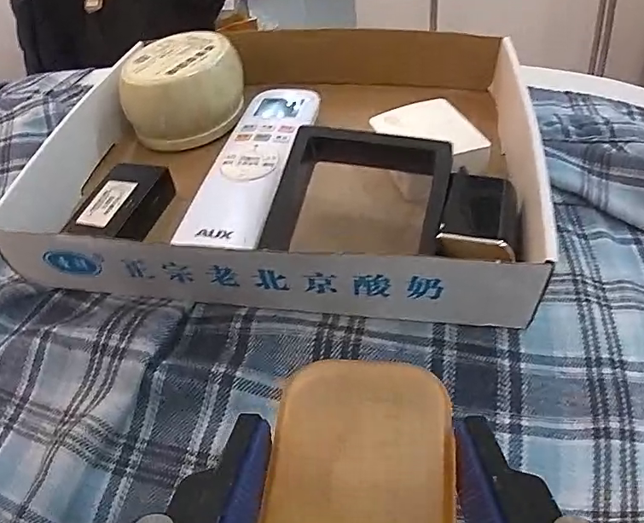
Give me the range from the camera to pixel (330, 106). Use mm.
303 millimetres
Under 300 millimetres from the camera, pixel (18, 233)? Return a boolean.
true
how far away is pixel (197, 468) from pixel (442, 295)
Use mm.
104 millimetres
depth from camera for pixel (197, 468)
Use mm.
164 millimetres
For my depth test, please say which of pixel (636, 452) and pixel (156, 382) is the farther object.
pixel (156, 382)
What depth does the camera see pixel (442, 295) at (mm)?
183 millimetres
